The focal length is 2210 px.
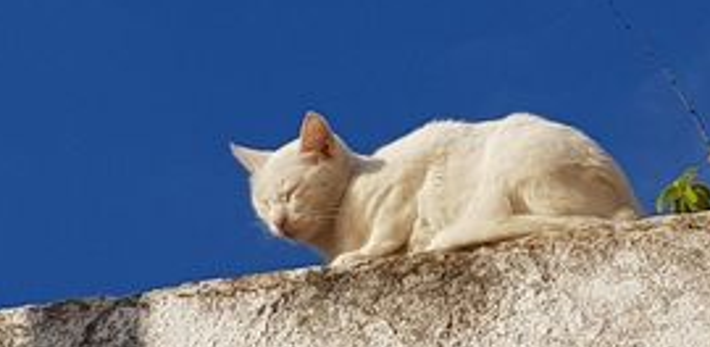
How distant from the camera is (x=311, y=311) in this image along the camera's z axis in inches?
140

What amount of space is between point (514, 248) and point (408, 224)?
797mm

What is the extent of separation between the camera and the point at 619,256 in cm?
344

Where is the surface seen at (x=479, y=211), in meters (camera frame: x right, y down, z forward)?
(0.22, 0.07, 3.94)

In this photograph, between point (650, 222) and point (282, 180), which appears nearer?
point (650, 222)

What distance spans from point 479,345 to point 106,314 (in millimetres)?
650

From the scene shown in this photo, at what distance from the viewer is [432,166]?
4329 millimetres

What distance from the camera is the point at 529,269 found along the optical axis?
136 inches

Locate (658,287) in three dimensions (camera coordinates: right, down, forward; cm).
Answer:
(47, 18, 338)

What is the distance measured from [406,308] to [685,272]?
0.45 meters

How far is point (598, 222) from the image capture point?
147 inches

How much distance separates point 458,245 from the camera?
3629 mm

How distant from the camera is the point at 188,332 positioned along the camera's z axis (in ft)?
11.8

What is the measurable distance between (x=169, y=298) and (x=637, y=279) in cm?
78

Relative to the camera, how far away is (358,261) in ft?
11.9

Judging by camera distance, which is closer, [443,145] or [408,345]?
[408,345]

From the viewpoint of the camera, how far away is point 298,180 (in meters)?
4.60

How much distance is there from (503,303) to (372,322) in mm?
219

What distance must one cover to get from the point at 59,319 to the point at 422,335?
632mm

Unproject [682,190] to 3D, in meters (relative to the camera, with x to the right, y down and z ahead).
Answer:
(0.61, 0.03, 4.11)
